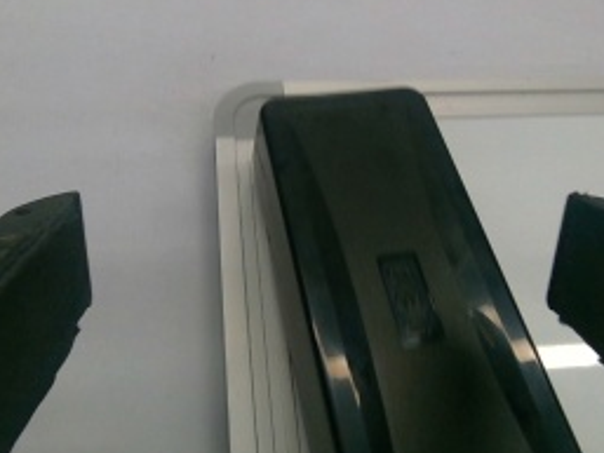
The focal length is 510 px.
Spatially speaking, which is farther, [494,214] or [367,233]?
[494,214]

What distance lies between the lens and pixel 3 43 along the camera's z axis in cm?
18.8

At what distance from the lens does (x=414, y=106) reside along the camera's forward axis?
145mm

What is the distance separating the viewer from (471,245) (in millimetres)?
124

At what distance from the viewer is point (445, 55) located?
214mm

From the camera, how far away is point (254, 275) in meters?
0.143

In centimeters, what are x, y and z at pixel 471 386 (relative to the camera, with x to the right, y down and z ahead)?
(3.4, 3.3, 10.8)

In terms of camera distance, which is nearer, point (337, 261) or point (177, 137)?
point (337, 261)

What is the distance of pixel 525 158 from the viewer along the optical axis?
0.181 meters

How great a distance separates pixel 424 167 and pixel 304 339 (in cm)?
5.4

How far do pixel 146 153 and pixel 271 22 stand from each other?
0.276 feet

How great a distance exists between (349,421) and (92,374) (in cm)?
7.4

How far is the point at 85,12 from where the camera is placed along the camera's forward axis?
202 millimetres

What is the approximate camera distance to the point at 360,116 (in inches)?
5.53

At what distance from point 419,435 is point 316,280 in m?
0.037

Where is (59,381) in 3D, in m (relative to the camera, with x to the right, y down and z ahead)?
(-0.065, 0.042, 0.134)

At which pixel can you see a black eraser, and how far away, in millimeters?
(391, 278), 118 millimeters
